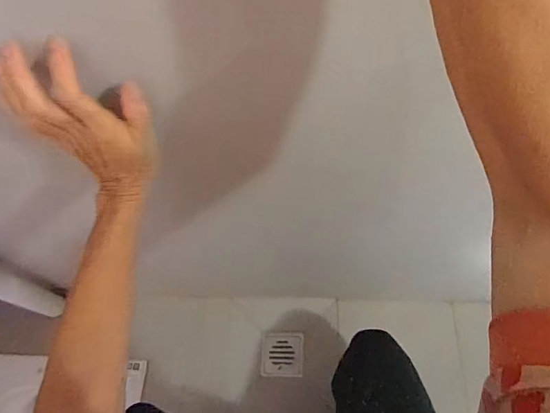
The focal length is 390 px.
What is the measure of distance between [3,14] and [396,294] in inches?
32.63

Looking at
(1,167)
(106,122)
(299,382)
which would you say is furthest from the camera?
(299,382)

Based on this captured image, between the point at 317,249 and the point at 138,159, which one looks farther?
the point at 317,249

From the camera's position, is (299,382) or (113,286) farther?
(299,382)

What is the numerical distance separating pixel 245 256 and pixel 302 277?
5.69 inches

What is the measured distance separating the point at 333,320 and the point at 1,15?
80.0 centimetres

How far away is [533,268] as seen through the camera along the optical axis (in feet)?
0.613

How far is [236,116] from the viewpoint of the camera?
0.366 m

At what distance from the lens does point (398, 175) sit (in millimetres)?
861

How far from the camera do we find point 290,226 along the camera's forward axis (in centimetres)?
94.4

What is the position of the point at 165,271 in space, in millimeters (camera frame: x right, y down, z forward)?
(-251, 148, 911)

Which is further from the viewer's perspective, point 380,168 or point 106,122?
point 380,168

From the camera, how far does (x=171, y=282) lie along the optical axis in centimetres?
91.5

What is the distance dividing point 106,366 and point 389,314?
0.670 m

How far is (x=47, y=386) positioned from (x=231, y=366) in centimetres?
62.9

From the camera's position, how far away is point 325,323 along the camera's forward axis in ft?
2.988

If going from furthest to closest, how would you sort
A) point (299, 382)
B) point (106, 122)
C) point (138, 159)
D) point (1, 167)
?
point (299, 382) > point (1, 167) > point (138, 159) > point (106, 122)

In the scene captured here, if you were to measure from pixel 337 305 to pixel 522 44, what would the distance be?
2.665 ft

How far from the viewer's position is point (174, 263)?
0.921 meters

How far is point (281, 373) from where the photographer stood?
87.3 cm

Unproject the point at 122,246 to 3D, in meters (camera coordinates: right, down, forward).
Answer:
(-0.140, 0.037, 0.367)

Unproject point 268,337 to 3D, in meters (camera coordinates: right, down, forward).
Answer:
(-0.015, 0.300, 0.904)

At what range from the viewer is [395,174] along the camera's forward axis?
86.5 cm
